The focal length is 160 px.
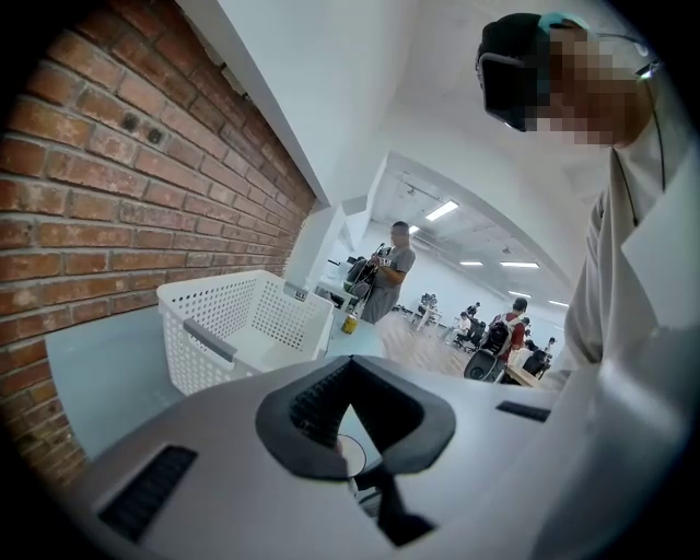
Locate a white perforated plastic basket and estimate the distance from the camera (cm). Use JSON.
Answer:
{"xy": [246, 329], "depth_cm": 46.9}

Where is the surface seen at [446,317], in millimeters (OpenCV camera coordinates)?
(3316, 1445, 5112)

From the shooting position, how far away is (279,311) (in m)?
0.50

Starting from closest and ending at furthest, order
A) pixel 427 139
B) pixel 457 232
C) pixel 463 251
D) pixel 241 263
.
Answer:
pixel 241 263 → pixel 427 139 → pixel 457 232 → pixel 463 251

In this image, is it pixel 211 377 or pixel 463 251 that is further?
pixel 463 251

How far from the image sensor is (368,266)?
1.76m

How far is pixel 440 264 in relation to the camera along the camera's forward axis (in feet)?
16.74

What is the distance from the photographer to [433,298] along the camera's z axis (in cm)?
511.5

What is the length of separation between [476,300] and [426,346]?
2.86 metres

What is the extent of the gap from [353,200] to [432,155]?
0.90 m

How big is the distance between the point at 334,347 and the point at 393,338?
3308mm

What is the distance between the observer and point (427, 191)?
3.15m

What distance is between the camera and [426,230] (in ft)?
17.16

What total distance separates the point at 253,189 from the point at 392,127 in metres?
1.49

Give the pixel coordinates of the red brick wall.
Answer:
[111,220]

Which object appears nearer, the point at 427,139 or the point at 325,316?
the point at 325,316

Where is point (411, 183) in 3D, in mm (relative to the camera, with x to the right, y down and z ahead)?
(1299, -1982, 3108)

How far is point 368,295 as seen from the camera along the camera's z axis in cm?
177.5

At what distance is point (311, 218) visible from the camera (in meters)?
1.24
